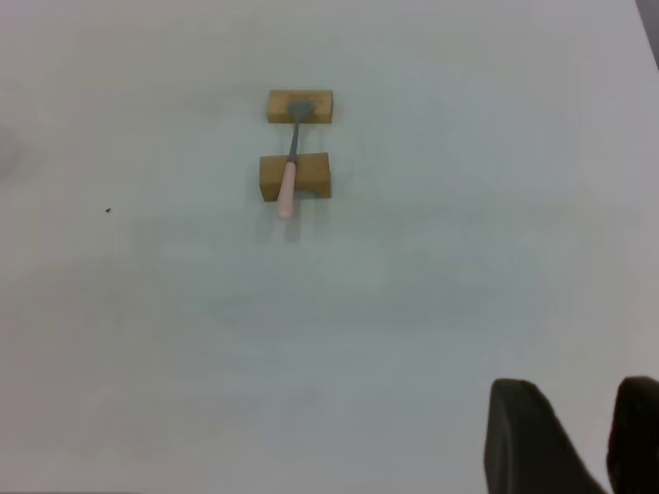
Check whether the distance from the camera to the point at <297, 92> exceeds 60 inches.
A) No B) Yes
A) No
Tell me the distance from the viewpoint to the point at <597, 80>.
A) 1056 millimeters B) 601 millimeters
B) 601 millimeters
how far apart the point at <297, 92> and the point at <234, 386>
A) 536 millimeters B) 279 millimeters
B) 279 millimeters
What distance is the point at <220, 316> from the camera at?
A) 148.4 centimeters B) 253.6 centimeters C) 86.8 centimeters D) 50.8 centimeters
D) 50.8 centimeters
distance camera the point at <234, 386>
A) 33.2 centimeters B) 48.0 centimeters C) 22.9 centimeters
B) 48.0 centimeters
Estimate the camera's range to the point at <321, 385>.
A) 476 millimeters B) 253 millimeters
A) 476 millimeters
